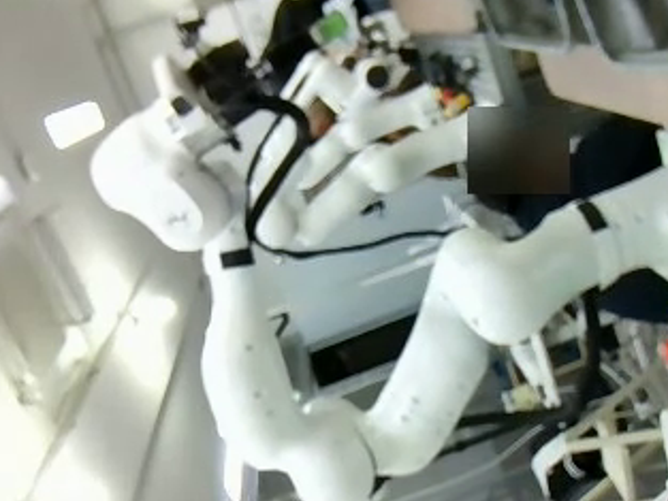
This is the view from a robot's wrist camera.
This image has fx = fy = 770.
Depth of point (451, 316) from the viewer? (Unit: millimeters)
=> 984 millimeters
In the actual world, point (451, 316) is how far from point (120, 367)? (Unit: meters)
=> 2.998 meters
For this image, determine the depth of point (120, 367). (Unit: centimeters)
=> 369.1 centimeters
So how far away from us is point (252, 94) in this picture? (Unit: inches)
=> 34.7 inches
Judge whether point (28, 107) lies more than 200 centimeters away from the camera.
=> Yes
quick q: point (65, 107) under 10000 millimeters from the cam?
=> Yes
